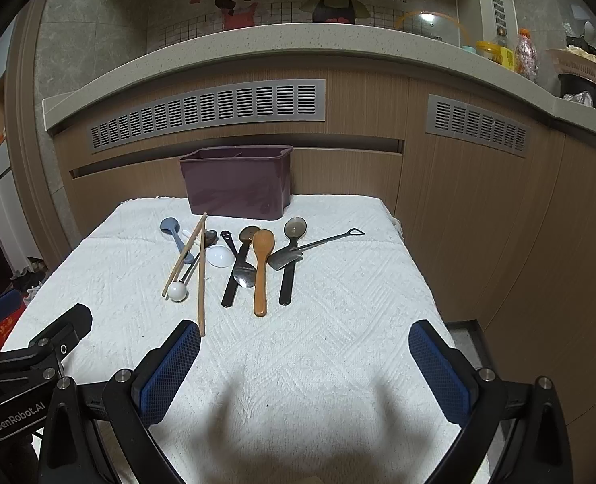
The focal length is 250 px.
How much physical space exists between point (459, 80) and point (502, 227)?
0.368m

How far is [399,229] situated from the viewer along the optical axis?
0.482 metres

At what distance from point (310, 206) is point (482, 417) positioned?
402 mm

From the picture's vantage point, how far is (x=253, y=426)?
13.9cm

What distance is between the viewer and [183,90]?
375mm

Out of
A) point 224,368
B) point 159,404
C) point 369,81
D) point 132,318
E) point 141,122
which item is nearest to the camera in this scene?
point 159,404

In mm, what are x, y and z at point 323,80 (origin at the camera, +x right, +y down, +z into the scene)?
(42, -278, 359)

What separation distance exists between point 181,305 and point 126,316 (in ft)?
0.234

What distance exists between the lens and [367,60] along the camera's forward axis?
1.090 feet

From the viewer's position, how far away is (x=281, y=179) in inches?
14.40

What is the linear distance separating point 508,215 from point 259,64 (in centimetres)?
63.7

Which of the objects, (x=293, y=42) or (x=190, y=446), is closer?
(x=190, y=446)

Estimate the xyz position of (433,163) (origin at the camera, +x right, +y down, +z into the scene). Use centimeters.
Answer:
(26.3, -15.6, 41.6)

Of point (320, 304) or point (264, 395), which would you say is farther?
point (320, 304)

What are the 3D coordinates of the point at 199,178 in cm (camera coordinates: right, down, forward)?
(-16.2, -10.5, 37.7)

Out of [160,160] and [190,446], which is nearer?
[190,446]

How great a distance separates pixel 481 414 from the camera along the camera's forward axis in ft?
0.136

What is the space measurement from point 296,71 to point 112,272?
0.432 m

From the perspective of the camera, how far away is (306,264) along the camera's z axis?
29.5cm

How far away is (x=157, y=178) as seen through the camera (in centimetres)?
47.8

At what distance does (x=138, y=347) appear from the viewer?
0.188m

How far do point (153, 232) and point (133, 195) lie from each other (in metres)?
0.233

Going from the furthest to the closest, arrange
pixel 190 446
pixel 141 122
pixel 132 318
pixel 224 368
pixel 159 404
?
pixel 141 122 > pixel 132 318 > pixel 224 368 > pixel 190 446 > pixel 159 404
